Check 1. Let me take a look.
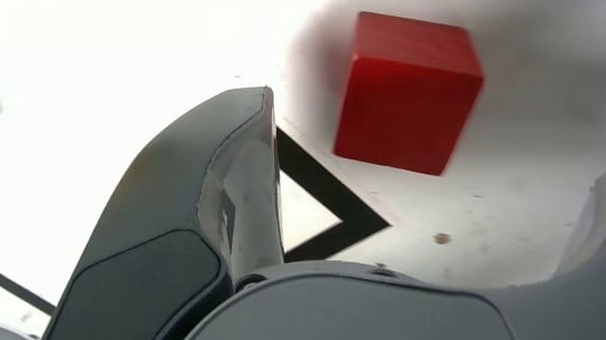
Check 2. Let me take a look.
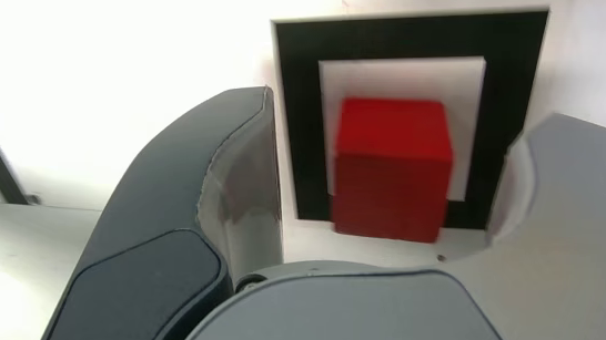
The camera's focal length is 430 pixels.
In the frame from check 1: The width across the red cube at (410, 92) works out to 4.0 cm.
